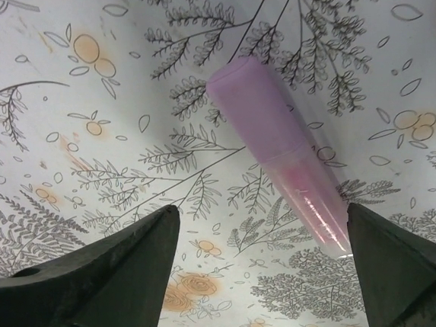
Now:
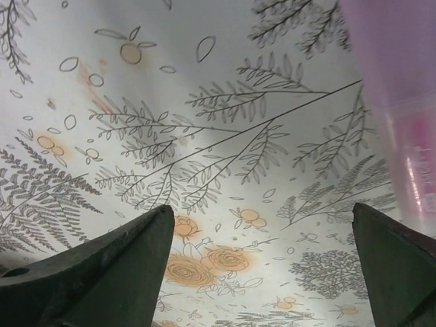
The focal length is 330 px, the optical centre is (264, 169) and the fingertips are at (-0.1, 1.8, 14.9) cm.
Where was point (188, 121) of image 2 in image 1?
[143, 174]
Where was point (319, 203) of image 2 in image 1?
[257, 234]
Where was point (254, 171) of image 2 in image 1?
[200, 209]
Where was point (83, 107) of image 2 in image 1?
[66, 166]
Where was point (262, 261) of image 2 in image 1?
[227, 285]
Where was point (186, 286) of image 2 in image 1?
[170, 311]
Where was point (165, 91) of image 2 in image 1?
[122, 153]
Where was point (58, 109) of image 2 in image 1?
[49, 168]
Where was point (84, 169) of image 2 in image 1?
[72, 213]
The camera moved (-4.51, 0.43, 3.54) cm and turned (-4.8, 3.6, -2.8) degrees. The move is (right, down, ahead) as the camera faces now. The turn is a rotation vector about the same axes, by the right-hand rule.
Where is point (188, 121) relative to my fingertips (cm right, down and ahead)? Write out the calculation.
Match in image 1: (143, 174)
Lens distortion: small
Corrected for the turn = (143, 174) rotated by (4.8, -3.6, 2.8) degrees = (119, 139)
Disparity in x = 119 - 188 = -69 px
Pixels from centre = 119 - 264 = -145 px
Depth = (focal length · move right - pixels from centre · move ahead) / disparity = (330 · (-4.51) - (-145) · 3.54) / (-69) = (-1488.3 - (-513.3)) / (-69) = -975 / (-69) = 14.1 cm
Right of the camera = (x - centre x) · depth / focal length = (188 - 264) · 14.1 / 330 = -3.2 cm
Down from the camera = (y - centre y) · depth / focal length = (121 - 169) · 14.1 / 330 = -2.1 cm
From the fingertips = (right, down, depth) - fingertips = (-3.2, -2.1, 14.1) - (-0.1, 1.8, 14.9) = (-3.1, -3.9, -0.8) cm
Would the fingertips close on that exact spot? no
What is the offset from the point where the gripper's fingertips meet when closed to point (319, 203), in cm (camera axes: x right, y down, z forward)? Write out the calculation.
Match in image 1: (257, 234)
Lens distortion: small
Corrected for the turn = (257, 234) rotated by (4.8, -3.6, 2.8) degrees = (234, 205)
Disparity in x = 234 - 319 = -85 px
Pixels from centre = 234 - 264 = -30 px
Depth = (focal length · move right - pixels from centre · move ahead) / disparity = (330 · (-4.51) - (-30) · 3.54) / (-85) = (-1488.3 - (-106.2)) / (-85) = -1382.1 / (-85) = 16.3 cm
Right of the camera = (x - centre x) · depth / focal length = (319 - 264) · 16.3 / 330 = 2.7 cm
Down from the camera = (y - centre y) · depth / focal length = (203 - 169) · 16.3 / 330 = 1.7 cm
From the fingertips = (right, down, depth) - fingertips = (2.7, 1.7, 16.3) - (-0.1, 1.8, 14.9) = (2.8, -0.1, 1.4) cm
Would the fingertips close on that exact spot? maybe
